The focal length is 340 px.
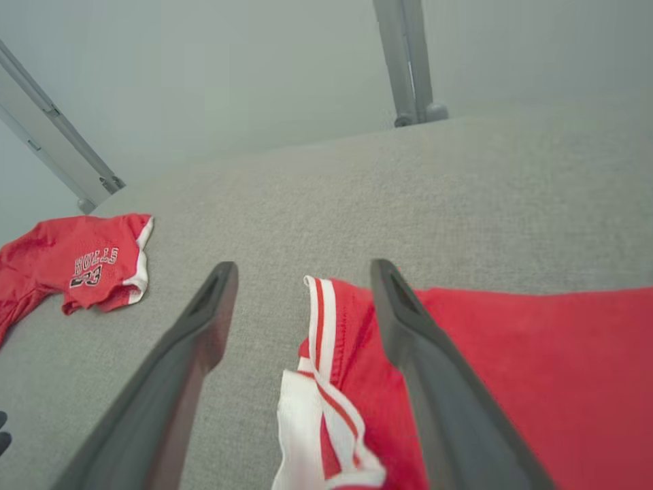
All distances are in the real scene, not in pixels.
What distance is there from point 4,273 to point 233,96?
20.99 inches

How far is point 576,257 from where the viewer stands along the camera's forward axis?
21.8 centimetres

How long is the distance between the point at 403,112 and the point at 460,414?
0.689m

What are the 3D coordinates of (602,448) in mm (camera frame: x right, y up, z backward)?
(118, -87, -150)

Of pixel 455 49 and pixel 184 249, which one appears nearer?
pixel 184 249

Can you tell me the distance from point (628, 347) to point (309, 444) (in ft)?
0.551

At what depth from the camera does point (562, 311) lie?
0.192 metres

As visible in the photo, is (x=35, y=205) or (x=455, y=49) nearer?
(x=455, y=49)

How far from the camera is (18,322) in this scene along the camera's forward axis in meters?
0.385

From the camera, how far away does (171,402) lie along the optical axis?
6.2 centimetres

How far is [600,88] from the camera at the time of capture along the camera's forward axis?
558 millimetres

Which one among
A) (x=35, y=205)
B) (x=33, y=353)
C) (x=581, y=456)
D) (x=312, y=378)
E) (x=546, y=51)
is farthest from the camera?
(x=35, y=205)

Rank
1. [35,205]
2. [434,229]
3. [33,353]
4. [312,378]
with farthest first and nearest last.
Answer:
[35,205], [33,353], [434,229], [312,378]

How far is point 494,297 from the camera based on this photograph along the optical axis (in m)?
0.209

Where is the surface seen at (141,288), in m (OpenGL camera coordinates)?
(-0.190, -0.045, -0.327)

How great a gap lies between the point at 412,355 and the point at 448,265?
174 mm

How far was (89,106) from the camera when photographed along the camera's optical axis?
2.692 ft

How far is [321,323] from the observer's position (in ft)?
0.728

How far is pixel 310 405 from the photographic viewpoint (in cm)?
19.9

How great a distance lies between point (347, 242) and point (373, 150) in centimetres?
13.8

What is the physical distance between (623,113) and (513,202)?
5.43 inches

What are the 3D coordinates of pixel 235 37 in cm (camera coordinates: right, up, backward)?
(-17.2, 39.7, -61.5)

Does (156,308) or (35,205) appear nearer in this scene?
(156,308)
